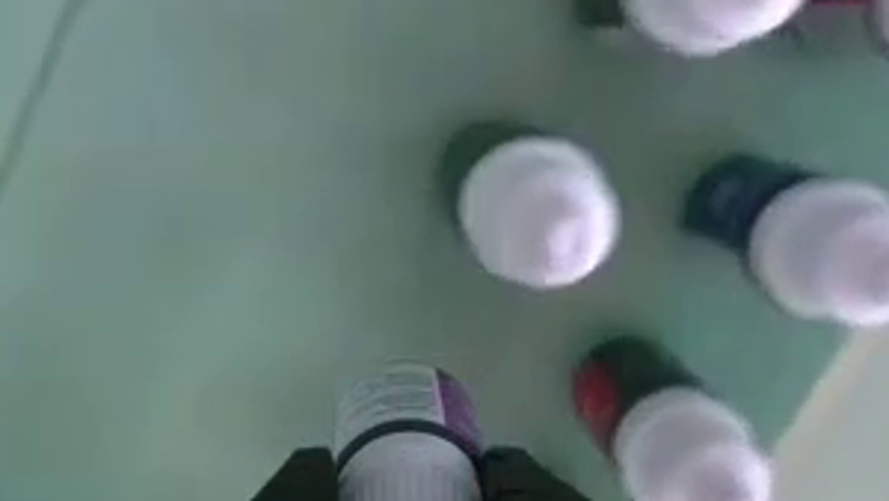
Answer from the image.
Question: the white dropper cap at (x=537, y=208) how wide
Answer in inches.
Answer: about 0.7 in

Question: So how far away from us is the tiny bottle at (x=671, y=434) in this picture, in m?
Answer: about 0.131 m

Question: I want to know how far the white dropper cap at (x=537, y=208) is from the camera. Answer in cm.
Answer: about 11.5 cm

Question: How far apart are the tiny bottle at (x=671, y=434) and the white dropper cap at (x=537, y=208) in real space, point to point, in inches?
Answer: about 1.5 in

